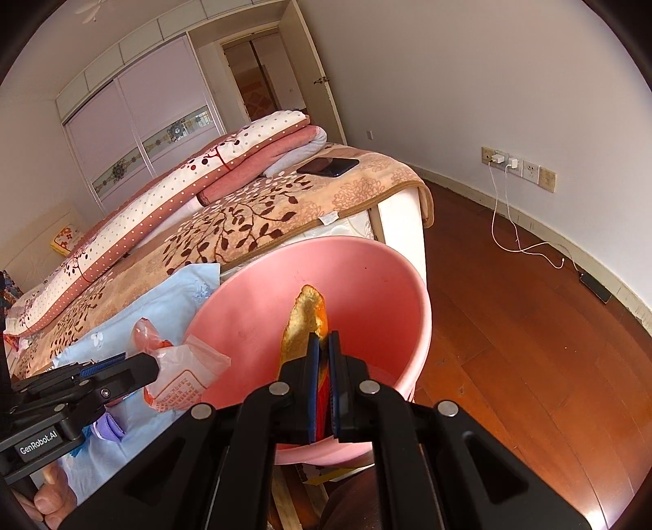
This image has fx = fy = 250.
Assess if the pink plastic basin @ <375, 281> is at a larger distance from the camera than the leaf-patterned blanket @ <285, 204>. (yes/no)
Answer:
No.
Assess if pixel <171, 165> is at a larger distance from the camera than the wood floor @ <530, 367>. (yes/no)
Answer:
Yes.
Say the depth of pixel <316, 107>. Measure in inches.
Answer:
About 98.7 in.
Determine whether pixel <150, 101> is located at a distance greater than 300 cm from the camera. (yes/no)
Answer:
No.
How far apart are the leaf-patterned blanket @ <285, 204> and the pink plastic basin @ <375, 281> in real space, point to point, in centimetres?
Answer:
I get 26.5 cm.
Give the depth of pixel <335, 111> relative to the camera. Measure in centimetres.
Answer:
Around 213.9 cm.
